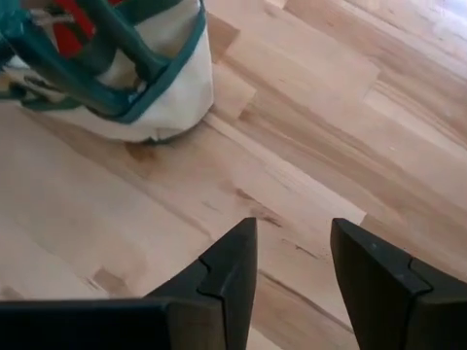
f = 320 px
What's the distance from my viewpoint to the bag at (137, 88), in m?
Roughly 0.197 m
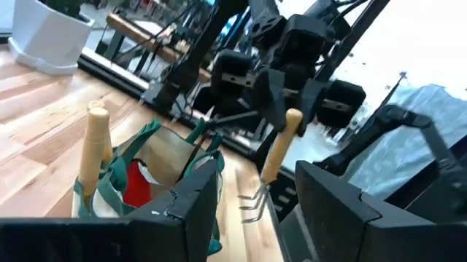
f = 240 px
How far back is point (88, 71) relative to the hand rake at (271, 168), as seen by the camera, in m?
Roughly 0.383 m
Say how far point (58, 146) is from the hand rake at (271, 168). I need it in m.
Roughly 0.349 m
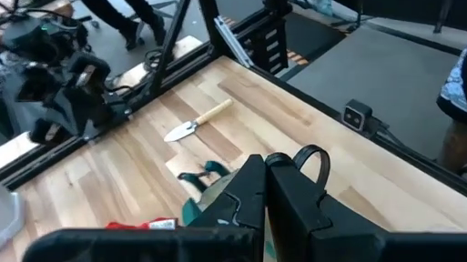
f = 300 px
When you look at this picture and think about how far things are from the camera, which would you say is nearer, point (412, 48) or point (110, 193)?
Point (110, 193)
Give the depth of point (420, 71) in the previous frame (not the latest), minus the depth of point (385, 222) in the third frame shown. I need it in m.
2.901 m
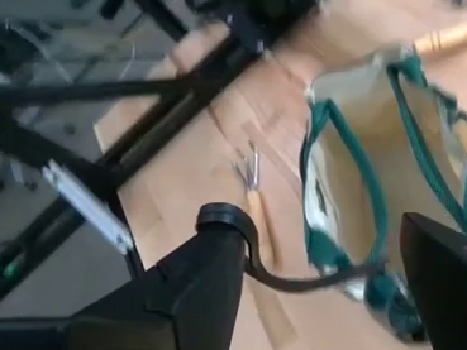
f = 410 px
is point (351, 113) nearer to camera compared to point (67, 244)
Yes
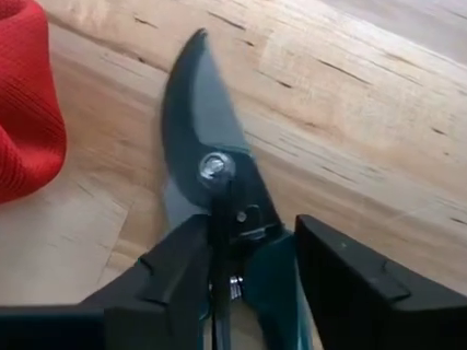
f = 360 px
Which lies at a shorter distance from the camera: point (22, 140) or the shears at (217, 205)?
Point (22, 140)
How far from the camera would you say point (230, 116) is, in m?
Roughly 0.119 m
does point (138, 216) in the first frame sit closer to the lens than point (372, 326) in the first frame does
No
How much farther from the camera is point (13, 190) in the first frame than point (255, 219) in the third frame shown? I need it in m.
0.248 m
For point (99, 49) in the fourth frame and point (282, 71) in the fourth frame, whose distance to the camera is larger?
Point (99, 49) in the fourth frame
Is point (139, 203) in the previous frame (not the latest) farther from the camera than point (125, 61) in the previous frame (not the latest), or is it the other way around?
Point (125, 61) in the previous frame (not the latest)
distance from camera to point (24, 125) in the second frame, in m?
Roughly 0.378 m
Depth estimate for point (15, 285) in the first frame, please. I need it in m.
Roughly 0.290 m
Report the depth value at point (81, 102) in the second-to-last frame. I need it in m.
Roughly 0.553 m
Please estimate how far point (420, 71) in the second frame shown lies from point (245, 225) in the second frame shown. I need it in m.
Roughly 4.033 m
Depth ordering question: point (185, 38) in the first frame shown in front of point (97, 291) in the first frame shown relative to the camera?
Yes
